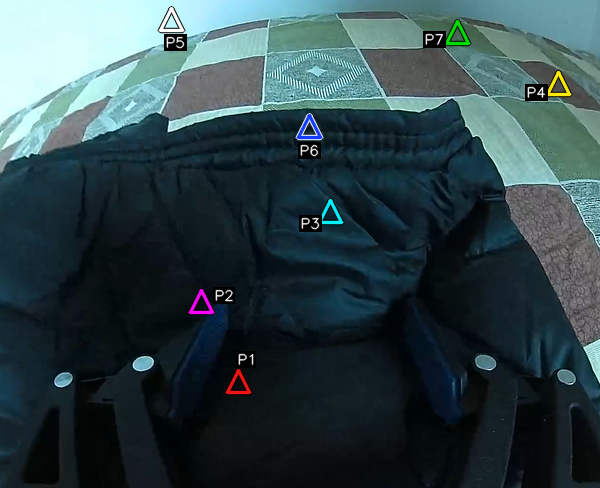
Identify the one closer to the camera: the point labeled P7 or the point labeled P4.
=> Closer: the point labeled P4
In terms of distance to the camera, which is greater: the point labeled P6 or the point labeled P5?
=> That's the point labeled P5.
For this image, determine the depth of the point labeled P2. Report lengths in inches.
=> About 4.5 inches from the camera.
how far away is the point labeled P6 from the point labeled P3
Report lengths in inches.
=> They're about 1.7 inches apart.
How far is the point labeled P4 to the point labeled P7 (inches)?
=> That's roughly 6.4 inches.
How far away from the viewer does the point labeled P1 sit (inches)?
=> Somewhere near 3.9 inches.
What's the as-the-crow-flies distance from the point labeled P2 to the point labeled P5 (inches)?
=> About 20.8 inches, straight-line.
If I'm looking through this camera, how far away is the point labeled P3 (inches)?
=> I'd say 4.7 inches.
